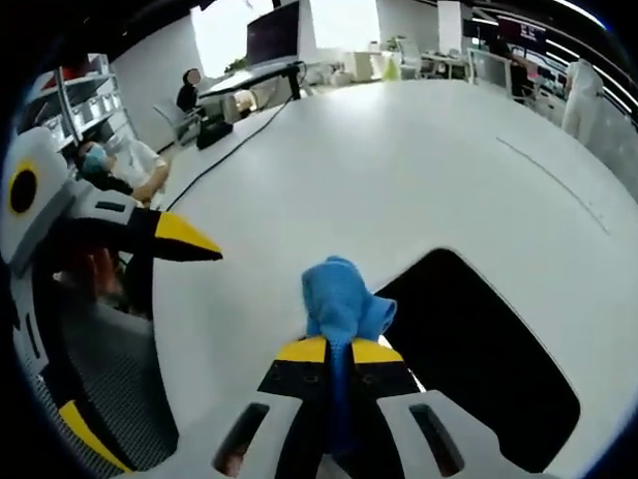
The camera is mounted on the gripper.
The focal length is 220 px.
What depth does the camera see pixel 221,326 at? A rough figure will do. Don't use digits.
one hundred fifty-five millimetres
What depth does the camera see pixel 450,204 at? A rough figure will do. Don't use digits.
one hundred ninety-three millimetres
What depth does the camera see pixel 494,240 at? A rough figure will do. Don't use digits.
one hundred fifty-seven millimetres
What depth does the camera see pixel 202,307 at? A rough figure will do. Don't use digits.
one hundred sixty-nine millimetres
